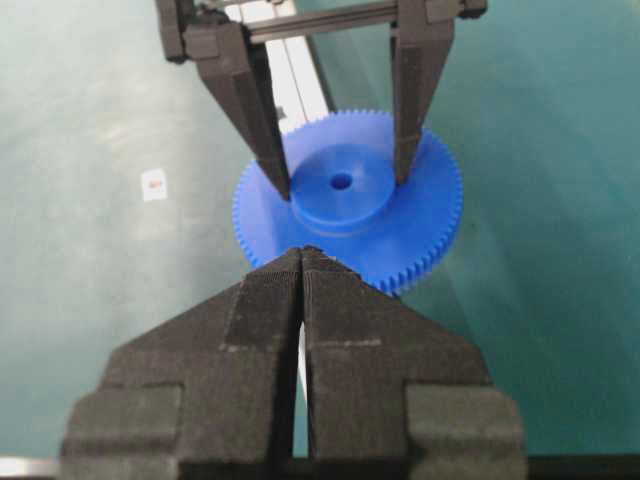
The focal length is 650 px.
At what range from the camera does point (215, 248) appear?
0.437 m

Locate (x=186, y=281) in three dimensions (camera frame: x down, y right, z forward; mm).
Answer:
(21, -84, 423)

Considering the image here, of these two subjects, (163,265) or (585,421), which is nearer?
(585,421)

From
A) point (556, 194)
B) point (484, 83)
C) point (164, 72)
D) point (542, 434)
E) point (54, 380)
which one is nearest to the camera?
point (542, 434)

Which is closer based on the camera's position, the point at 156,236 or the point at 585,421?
the point at 585,421

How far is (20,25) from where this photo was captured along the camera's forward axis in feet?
2.081

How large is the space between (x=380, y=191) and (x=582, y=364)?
0.518 ft

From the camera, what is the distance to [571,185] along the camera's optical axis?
1.425 ft

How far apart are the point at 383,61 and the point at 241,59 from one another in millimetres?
311

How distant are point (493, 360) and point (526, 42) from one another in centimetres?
29.2

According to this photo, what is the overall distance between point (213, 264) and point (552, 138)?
25.4 cm

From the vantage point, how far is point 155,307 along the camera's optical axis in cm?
41.4

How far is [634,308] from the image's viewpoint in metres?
0.375

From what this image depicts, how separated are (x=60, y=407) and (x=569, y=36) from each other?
0.467 meters

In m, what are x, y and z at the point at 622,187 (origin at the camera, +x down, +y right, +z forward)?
(-0.041, 0.202, 0.428)

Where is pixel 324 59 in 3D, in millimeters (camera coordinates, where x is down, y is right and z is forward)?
(-160, 7, 545)

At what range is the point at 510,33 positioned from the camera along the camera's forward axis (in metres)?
0.538

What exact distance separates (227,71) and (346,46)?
325mm

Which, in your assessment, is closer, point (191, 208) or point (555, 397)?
point (555, 397)

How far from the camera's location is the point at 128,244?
17.66 inches

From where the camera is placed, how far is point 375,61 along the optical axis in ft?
1.757

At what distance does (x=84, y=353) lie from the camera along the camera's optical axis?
40.0 centimetres

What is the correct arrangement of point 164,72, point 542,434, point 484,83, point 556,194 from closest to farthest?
point 542,434 < point 556,194 < point 484,83 < point 164,72
